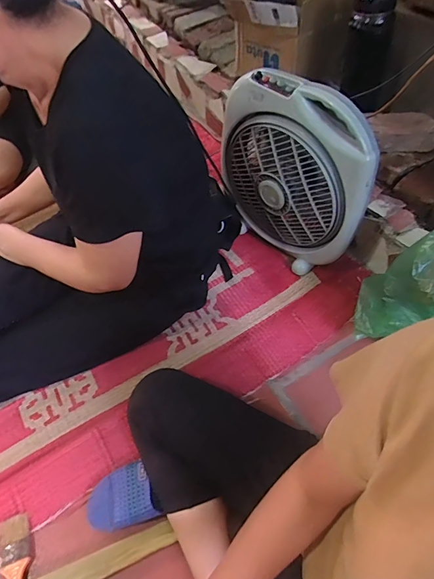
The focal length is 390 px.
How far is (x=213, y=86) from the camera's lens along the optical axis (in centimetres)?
121.7

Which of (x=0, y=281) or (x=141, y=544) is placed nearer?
(x=141, y=544)

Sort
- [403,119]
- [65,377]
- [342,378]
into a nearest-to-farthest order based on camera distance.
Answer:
[342,378]
[65,377]
[403,119]

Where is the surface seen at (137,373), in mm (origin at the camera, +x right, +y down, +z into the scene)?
(-160, 170, 789)

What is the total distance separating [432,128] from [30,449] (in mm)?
1138

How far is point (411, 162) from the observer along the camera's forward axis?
0.957 metres

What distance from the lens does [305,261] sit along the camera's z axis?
0.921 meters

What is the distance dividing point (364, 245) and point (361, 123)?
338mm

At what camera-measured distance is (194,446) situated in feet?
1.913

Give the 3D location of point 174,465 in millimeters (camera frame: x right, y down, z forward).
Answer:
(-63, 262, 582)

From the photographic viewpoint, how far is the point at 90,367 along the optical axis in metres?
0.793

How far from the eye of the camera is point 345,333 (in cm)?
83.4

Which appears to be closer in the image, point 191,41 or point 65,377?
point 65,377

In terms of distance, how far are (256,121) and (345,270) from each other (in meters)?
0.413

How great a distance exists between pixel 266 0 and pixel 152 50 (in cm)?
59.8

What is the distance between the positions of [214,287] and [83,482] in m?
0.473

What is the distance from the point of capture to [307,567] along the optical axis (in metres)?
0.487

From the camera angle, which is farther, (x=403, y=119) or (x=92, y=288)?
(x=403, y=119)

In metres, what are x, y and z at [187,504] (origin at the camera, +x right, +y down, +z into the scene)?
(-0.043, 0.314, 0.572)

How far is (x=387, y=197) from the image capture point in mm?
927

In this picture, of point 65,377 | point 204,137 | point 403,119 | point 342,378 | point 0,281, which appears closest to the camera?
point 342,378

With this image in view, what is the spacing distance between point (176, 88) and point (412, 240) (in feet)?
3.268

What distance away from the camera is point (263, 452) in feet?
1.920
